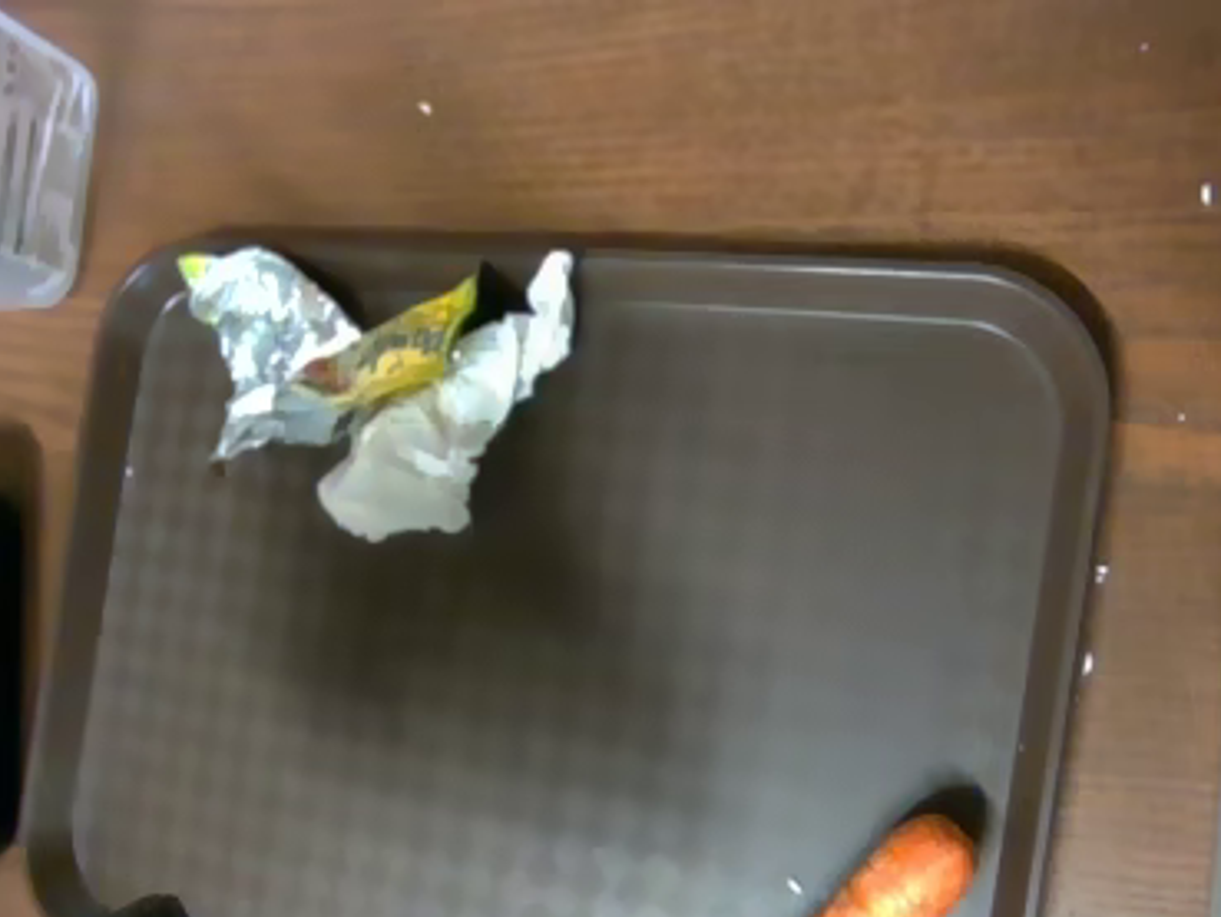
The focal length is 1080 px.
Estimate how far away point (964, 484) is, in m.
0.35
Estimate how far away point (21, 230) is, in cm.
45.3
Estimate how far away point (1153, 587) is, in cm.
32.7
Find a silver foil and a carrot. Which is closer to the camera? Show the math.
Silver foil: pixel (286, 329), depth ≈ 41.9 cm
Carrot: pixel (901, 892), depth ≈ 31.8 cm
Compare the depths: 31.8 < 41.9
Answer: carrot
